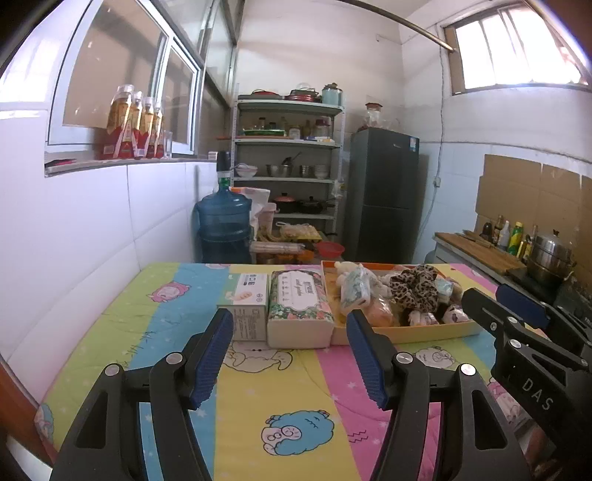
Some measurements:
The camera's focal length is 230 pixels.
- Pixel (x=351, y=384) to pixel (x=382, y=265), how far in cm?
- It's about 32.3 centimeters.
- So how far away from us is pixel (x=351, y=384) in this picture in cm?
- About 23.9 centimeters from the camera.
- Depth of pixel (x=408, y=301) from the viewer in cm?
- It's about 32.3 centimeters away.
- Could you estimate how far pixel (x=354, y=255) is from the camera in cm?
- 219.0 centimeters.
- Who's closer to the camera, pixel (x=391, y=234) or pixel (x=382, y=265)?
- Pixel (x=382, y=265) sits closer.
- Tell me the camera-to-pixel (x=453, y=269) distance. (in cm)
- It's 56.9 centimeters away.
